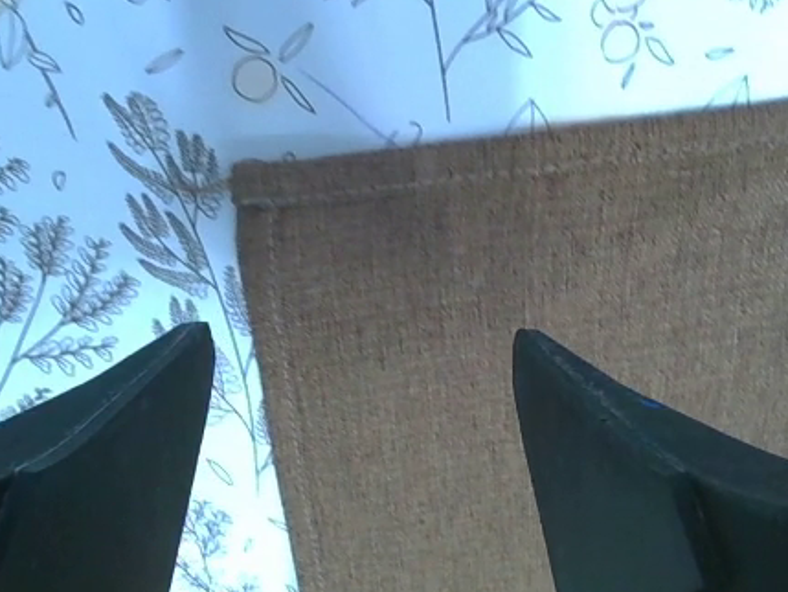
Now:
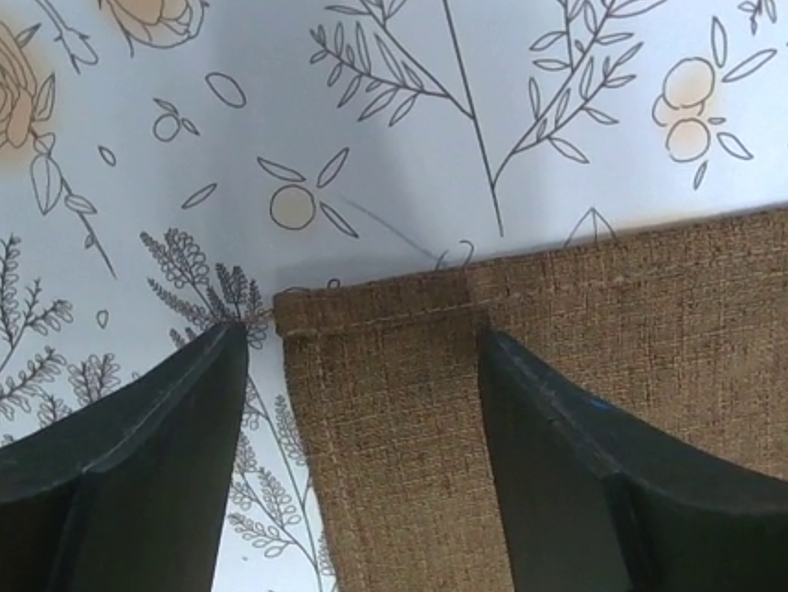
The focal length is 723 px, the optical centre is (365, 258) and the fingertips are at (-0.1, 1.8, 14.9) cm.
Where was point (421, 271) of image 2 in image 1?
[372, 149]
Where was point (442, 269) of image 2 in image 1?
[392, 148]
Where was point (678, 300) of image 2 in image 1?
[600, 192]
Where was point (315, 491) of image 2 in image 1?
[257, 361]
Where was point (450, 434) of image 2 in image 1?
[388, 310]
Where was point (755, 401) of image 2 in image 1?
[658, 290]
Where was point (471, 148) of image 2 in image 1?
[426, 33]
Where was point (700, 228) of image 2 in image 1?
[624, 125]
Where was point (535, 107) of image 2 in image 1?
out of view
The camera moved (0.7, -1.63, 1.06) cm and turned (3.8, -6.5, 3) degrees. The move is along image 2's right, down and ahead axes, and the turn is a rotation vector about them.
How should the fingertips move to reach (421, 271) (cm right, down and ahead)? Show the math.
Match in image 1: (372, 149)
Lens distortion: small
Corrected for the turn = (372, 149) rotated by (-3.8, 6.5, -3) degrees = (450, 195)
Disparity in y = 195 − 271 = -76 px
Pixels from centre = 195 − 258 = -63 px
Depth = (focal length × move down − pixels from centre × move ahead) ÷ disparity = (723 × (-1.63) − (-63) × 1.06) ÷ (-76) = (-1178.49 − (-66.78)) ÷ (-76) = -1111.71 ÷ (-76) = 14.6 cm
Right of the camera = (x − centre x) × depth ÷ focal length = (421 − 365) × 14.6 ÷ 723 = 1.1 cm
Down from the camera = (y − centre y) × depth ÷ focal length = (271 − 258) × 14.6 ÷ 723 = 0.3 cm
From the fingertips = (right, down, depth) − fingertips = (1.1, 0.3, 14.6) − (-0.1, 1.8, 14.9) = (1.2, -1.5, -0.3) cm
Would the fingertips close on that exact spot? maybe
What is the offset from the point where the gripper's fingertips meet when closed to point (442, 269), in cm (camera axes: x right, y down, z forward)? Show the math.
Match in image 1: (392, 148)
Lens distortion: small
Corrected for the turn = (392, 148) rotated by (-3.8, 6.5, -3) degrees = (470, 192)
Disparity in y = 192 − 269 = -77 px
Pixels from centre = 192 − 258 = -66 px
Depth = (focal length × move down − pixels from centre × move ahead) ÷ disparity = (723 × (-1.63) − (-66) × 1.06) ÷ (-77) = (-1178.49 − (-69.96)) ÷ (-77) = -1108.53 ÷ (-77) = 14.4 cm
Right of the camera = (x − centre x) × depth ÷ focal length = (442 − 365) × 14.4 ÷ 723 = 1.5 cm
Down from the camera = (y − centre y) × depth ÷ focal length = (269 − 258) × 14.4 ÷ 723 = 0.2 cm
From the fingertips = (right, down, depth) − fingertips = (1.5, 0.2, 14.4) − (-0.1, 1.8, 14.9) = (1.6, -1.6, -0.5) cm
Would the fingertips close on that exact spot? maybe
